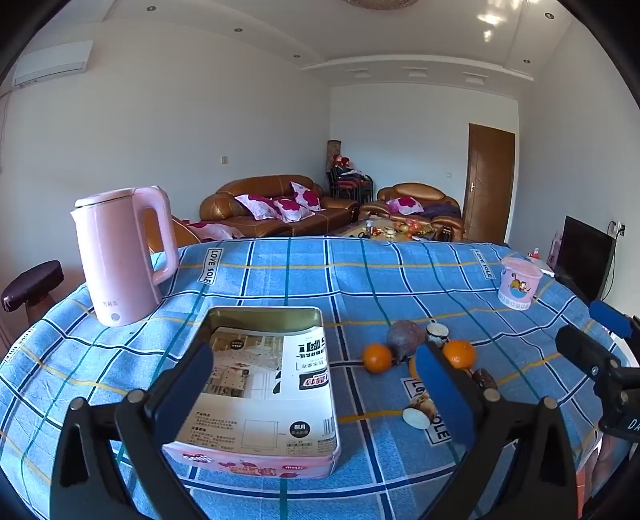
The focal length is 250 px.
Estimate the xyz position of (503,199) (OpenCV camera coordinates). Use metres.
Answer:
(3.274, -1.275, 3.119)

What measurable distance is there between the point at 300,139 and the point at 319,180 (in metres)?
0.895

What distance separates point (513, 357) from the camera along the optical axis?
24.7 centimetres

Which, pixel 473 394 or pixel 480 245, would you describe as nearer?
pixel 473 394

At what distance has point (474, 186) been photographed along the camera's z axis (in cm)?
331.9

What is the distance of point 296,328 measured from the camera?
32.9 centimetres

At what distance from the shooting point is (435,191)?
3418mm

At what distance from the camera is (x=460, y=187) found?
11.259 feet

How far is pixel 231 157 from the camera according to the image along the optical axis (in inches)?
101.19

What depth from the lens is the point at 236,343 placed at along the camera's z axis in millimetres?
305

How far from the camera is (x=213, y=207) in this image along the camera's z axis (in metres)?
2.286

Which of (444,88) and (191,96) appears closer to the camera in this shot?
(191,96)

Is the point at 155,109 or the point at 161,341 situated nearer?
the point at 161,341

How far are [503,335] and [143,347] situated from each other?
537 millimetres

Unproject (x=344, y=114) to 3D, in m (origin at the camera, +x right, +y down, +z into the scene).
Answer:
(0.603, -3.038, 3.926)

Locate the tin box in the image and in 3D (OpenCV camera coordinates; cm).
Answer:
[256, 384], at (-6.3, 12.2, 24.5)

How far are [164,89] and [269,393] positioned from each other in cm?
273.1

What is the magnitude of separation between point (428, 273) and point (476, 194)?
407.9 cm
